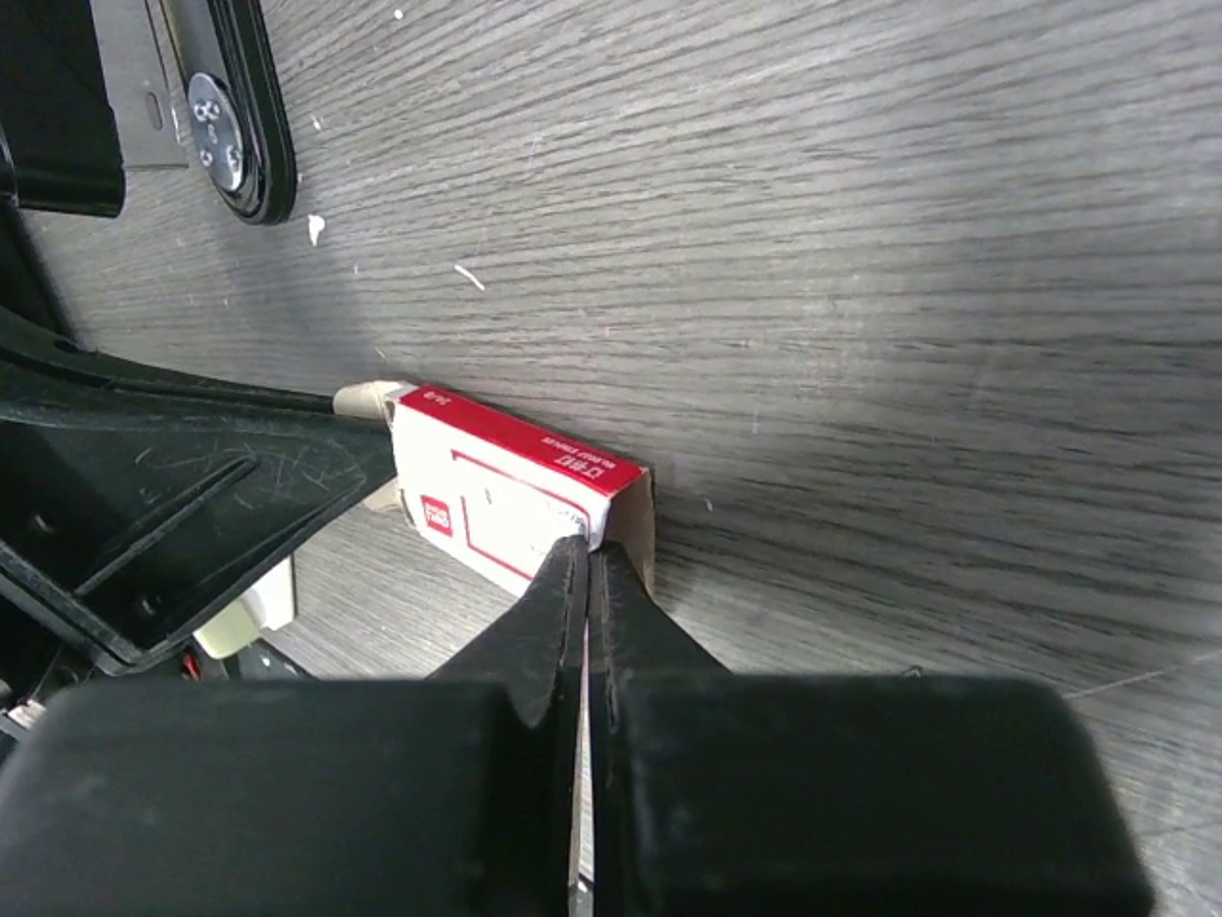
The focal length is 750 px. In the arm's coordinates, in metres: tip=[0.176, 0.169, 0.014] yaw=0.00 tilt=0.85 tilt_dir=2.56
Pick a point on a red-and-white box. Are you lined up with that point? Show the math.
Red-and-white box: pixel (499, 486)
Where the gripper would land if it went straight down: (617, 541)
Error right in the image ≈ -0.021 m
Error up in the image ≈ 0.010 m
Image right, in the arm's axes = (cos(yaw), sin(yaw)) = (cos(0.00), sin(0.00)) = (1.000, 0.000)
Image up, in the arm's axes = (-sin(yaw), cos(yaw)) = (0.000, 1.000)
Move = error right · image right + error up · image up = -0.021 · (1.000, 0.000) + 0.010 · (0.000, 1.000) = (-0.021, 0.010) m
New position = tip + move = (0.176, 0.169) + (-0.021, 0.010) = (0.155, 0.179) m
Distance to move = √((-0.021)² + 0.010²) = 0.023 m
Lined up (within 0.02 m)? 0.023 ≥ 0.02, so no
